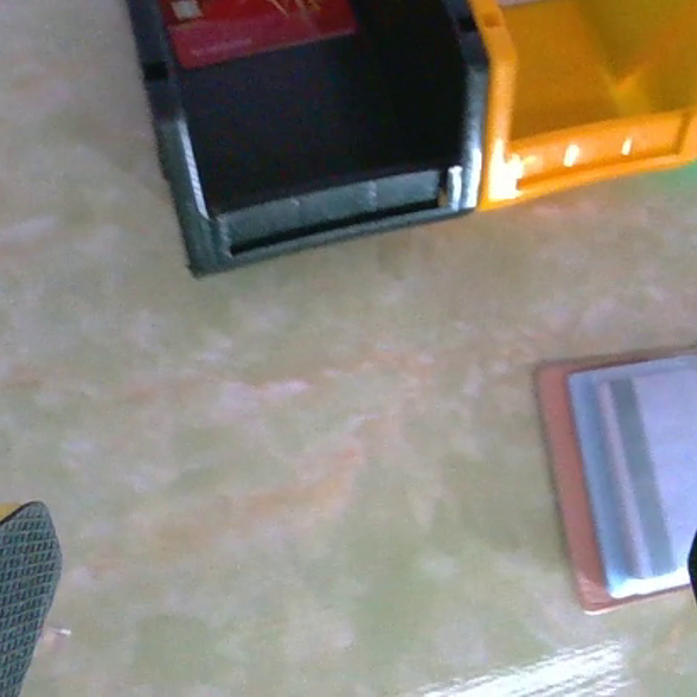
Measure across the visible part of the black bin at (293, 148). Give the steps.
True size ≈ 11.9 cm
Opposite edges: (144, 83), (469, 7)
Apparent size = √((469 - 144)² + (83 - 7)²) = 334 px
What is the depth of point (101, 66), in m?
0.289
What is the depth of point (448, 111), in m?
0.259
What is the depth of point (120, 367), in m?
0.262
